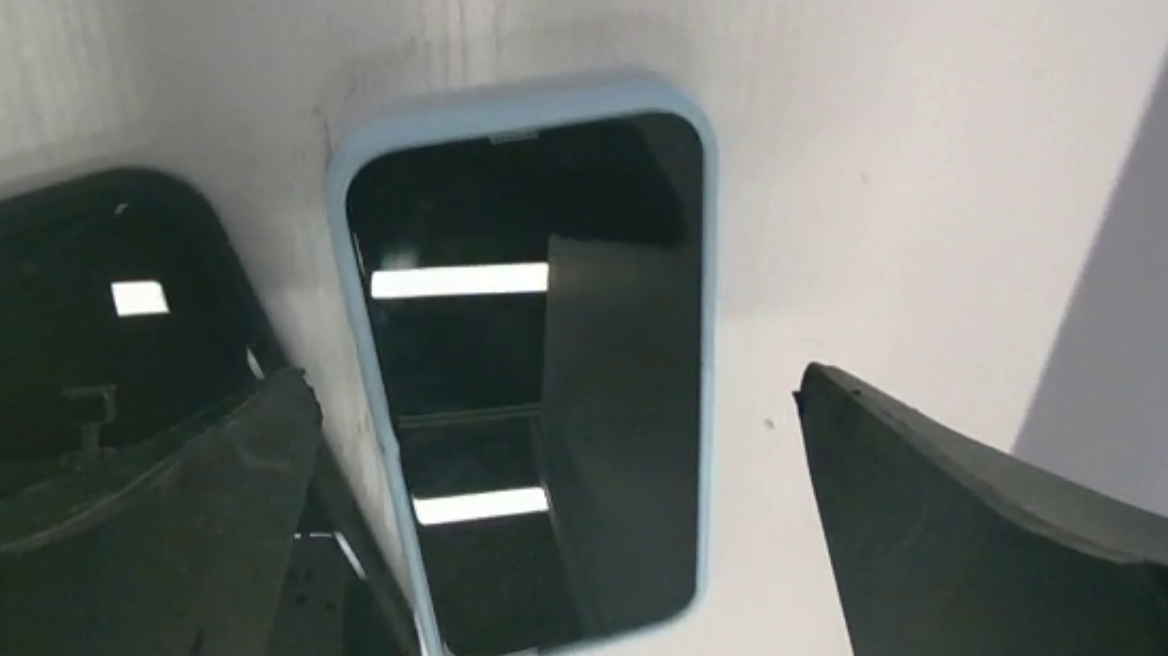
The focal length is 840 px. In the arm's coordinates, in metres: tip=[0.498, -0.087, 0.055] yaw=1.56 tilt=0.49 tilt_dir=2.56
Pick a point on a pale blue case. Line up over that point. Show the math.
Pale blue case: pixel (522, 383)
Going straight down, the gripper lands at: (522, 313)
Gap right in the picture ≈ -0.001 m
Gap up in the picture ≈ -0.017 m
Picture right, in the arm's axes = (cos(yaw), sin(yaw)) = (cos(1.56), sin(1.56)) = (0.011, 1.000)
Picture up, in the arm's axes = (-sin(yaw), cos(yaw)) = (-1.000, 0.011)
Move = gap right · picture right + gap up · picture up = -0.001 · (0.011, 1.000) + (-0.017) · (-1.000, 0.011) = (0.017, -0.001) m
New position = tip + move = (0.498, -0.087) + (0.017, -0.001) = (0.515, -0.088) m
Length of the move = √(0.017² + (-0.001)²) = 0.017 m
Already lined up (within 0.02 m)? 0.017 < 0.02, so yes
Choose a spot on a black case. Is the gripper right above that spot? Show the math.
Black case: pixel (52, 298)
Going straight down, the gripper lands at: (522, 313)
Gap right in the picture ≈ -0.085 m
Gap up in the picture ≈ 0.016 m
Picture right, in the arm's axes = (cos(yaw), sin(yaw)) = (cos(1.56), sin(1.56)) = (0.011, 1.000)
Picture up, in the arm's axes = (-sin(yaw), cos(yaw)) = (-1.000, 0.011)
Move = gap right · picture right + gap up · picture up = -0.085 · (0.011, 1.000) + 0.016 · (-1.000, 0.011) = (-0.017, -0.085) m
New position = tip + move = (0.498, -0.087) + (-0.017, -0.085) = (0.481, -0.172) m
Length of the move = √((-0.017)² + (-0.085)²) = 0.087 m
Lined up (within 0.02 m)? 0.087 ≥ 0.02, so no
